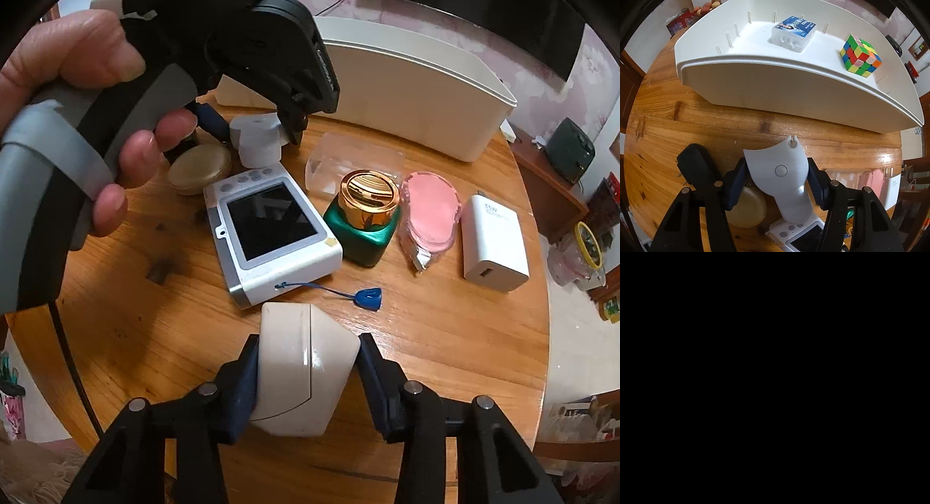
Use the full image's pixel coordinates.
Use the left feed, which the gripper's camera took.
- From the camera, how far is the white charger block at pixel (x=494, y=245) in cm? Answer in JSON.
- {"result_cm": 11.9}
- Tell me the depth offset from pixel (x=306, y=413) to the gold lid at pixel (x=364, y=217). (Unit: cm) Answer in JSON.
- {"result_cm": 2.9}
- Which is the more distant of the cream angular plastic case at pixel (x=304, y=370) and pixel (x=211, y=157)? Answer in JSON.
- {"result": "pixel (x=211, y=157)"}
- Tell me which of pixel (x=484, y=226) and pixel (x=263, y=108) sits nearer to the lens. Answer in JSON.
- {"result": "pixel (x=484, y=226)"}
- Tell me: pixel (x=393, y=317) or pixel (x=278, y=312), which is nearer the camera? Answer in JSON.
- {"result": "pixel (x=278, y=312)"}
